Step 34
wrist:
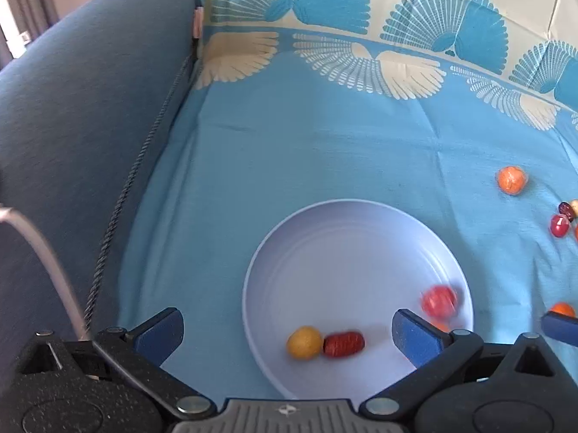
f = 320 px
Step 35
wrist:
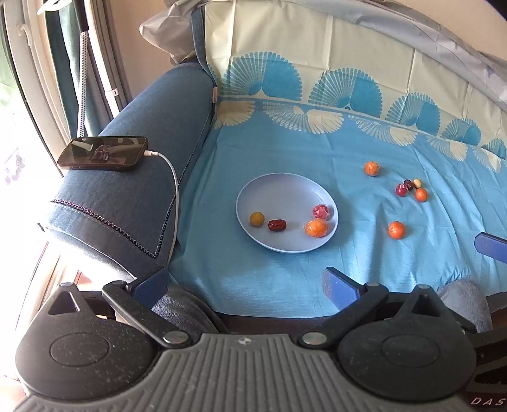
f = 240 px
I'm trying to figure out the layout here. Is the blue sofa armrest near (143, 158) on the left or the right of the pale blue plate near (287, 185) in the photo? left
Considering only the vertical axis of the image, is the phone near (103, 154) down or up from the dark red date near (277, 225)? up
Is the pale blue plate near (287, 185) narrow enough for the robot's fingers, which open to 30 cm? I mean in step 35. yes
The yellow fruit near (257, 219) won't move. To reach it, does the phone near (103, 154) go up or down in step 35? down
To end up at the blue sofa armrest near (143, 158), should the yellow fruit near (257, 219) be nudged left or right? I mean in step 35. left
